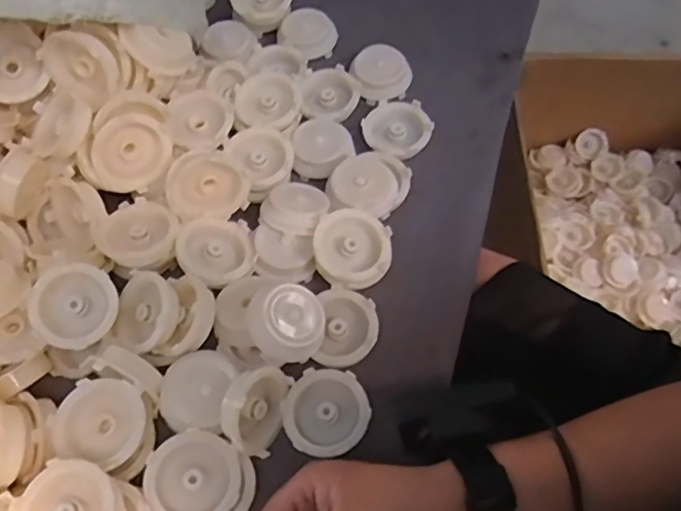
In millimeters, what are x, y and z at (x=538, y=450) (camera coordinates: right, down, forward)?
(108, 107, 322)

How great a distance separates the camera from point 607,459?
0.319 metres

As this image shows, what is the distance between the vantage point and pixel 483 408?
13.10 inches

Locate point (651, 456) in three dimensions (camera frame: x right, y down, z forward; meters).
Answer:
(0.166, 0.107, 0.314)

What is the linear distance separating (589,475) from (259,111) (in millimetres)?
353

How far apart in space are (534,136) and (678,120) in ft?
0.797

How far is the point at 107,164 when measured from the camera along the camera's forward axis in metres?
0.409

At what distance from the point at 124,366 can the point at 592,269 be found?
0.769 meters

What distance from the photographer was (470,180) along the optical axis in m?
0.462

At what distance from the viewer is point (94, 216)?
404 millimetres

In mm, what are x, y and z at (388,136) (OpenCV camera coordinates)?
(39, -98, 483)

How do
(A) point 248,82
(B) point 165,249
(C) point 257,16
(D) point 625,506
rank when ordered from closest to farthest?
(D) point 625,506, (B) point 165,249, (A) point 248,82, (C) point 257,16

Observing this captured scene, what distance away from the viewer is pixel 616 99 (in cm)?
100.7

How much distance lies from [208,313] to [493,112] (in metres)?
0.279

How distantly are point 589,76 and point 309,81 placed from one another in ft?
2.132

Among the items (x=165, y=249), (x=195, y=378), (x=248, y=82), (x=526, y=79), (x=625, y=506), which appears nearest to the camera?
(x=625, y=506)

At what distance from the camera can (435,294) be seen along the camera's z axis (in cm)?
44.1

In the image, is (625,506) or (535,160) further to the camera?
(535,160)

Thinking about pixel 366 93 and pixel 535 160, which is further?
pixel 535 160

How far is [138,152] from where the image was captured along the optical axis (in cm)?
42.3

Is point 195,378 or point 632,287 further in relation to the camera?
point 632,287

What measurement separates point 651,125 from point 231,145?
0.878 metres

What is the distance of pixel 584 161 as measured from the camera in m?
1.084
